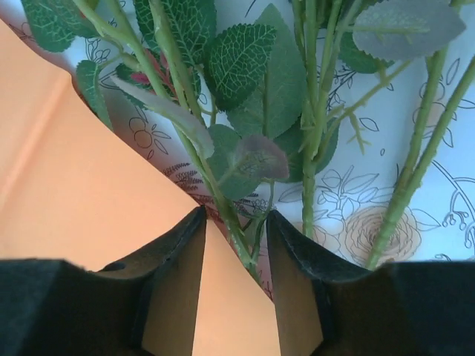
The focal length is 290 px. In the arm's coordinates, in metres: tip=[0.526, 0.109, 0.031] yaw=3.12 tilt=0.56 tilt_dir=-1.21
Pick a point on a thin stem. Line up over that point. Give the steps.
Thin stem: pixel (220, 199)
Where the gripper would land: (241, 203)
Offset right in the picture ≈ 0.002 m
Offset up in the picture ≈ 0.021 m
Picture right, in the arm's axes = (cos(yaw), sin(yaw)) = (cos(3.12), sin(3.12)) = (-1.000, 0.022)
Picture up, in the arm's axes = (-sin(yaw), cos(yaw)) = (-0.022, -1.000)
Move = offset right × picture right + offset up × picture up = 0.002 × (-1.000, 0.022) + 0.021 × (-0.022, -1.000) = (-0.002, -0.021) m
Goal = tip + move = (0.526, 0.109) + (-0.002, -0.021) = (0.524, 0.088) m
Distance to move = √((-0.002)² + (-0.021)²) = 0.021 m
Lined up before moving (within 0.02 m)? 0.021 ≥ 0.02, so no
